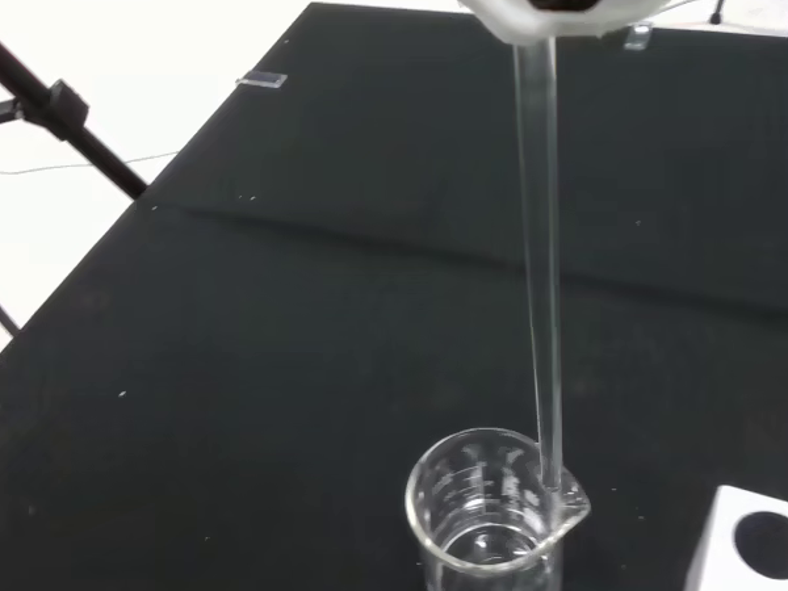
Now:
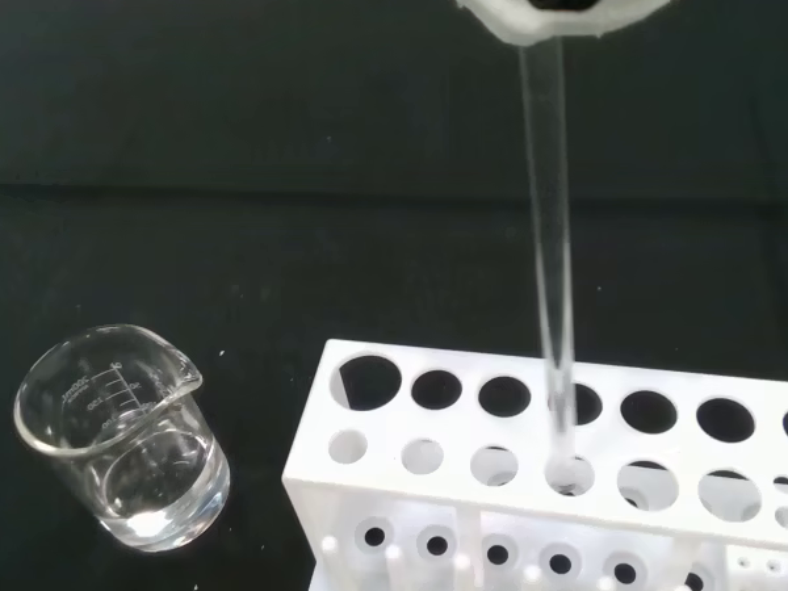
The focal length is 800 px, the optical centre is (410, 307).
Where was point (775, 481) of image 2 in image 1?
out of view
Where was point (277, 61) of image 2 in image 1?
[575, 133]
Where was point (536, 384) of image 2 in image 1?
out of view
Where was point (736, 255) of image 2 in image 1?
out of view
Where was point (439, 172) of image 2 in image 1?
[761, 279]
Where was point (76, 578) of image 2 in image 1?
out of view
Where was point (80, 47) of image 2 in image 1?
[377, 96]
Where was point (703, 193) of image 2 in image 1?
out of view
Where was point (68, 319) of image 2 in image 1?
[382, 381]
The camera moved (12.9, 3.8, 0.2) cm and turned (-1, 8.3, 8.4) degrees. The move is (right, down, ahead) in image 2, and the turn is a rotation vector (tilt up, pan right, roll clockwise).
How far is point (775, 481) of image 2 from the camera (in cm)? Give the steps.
Same point in image 1: out of view, so can't triangulate
Estimated depth ≈ 30.3 cm
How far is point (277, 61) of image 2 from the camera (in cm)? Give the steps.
Same point in image 1: (575, 133)
Lens distortion: small
Without the rotation = (575, 133) rotated by (1, -8.3, -8.4) degrees = (430, 108)
Shift in x = 430 - 277 = 153 px
Pixels from centre = 430 - 410 = 20 px
Depth = (focal length × move right - pixels from centre × move ahead) / shift = (800 × 12.9 - 20 × 0.2) / 153 = (10320 - 4) / 153 = 10316 / 153 = 67.4 cm
